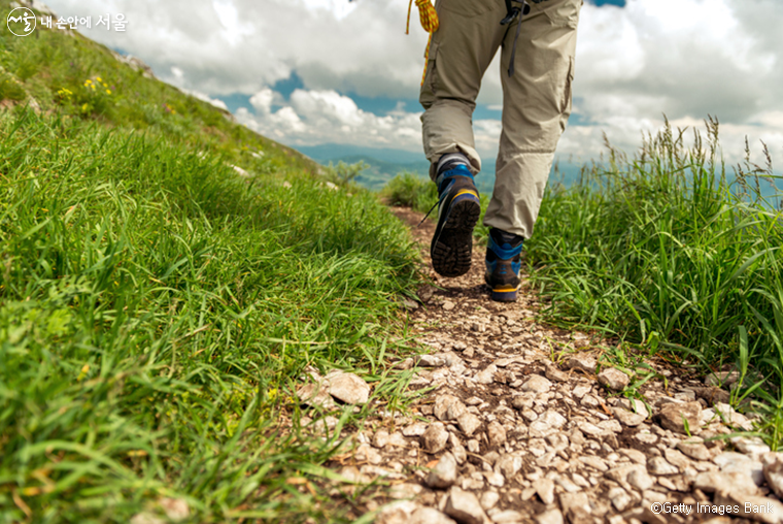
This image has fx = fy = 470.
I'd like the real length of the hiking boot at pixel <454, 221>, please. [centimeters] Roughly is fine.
About 30 centimetres.
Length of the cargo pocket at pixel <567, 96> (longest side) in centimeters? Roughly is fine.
About 20 centimetres.
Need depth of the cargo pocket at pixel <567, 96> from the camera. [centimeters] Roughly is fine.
About 123 centimetres.
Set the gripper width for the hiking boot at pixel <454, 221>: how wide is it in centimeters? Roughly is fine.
About 10 centimetres.
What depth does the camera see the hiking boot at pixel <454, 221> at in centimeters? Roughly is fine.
About 115 centimetres.
